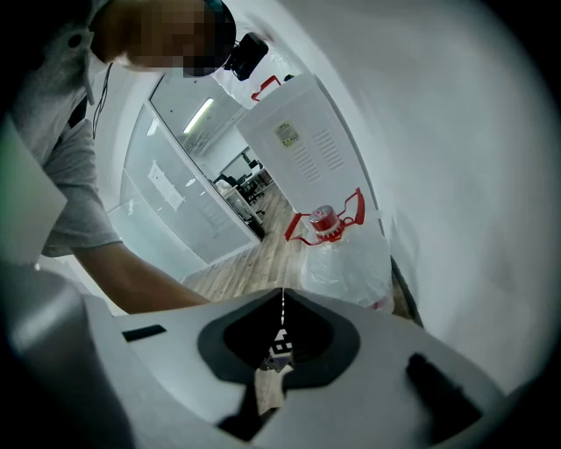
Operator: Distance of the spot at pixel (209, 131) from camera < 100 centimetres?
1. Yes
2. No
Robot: 2
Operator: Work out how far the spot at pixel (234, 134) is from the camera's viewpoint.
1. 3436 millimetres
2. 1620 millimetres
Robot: 1
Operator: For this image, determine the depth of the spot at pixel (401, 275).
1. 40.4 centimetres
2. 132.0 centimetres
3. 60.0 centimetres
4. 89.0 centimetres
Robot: 1
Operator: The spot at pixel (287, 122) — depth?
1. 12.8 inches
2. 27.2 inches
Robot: 1
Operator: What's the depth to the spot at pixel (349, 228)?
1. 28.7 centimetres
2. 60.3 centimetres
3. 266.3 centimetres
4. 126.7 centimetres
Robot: 1
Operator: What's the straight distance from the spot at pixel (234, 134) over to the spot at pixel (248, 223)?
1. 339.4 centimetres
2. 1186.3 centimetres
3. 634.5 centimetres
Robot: 1
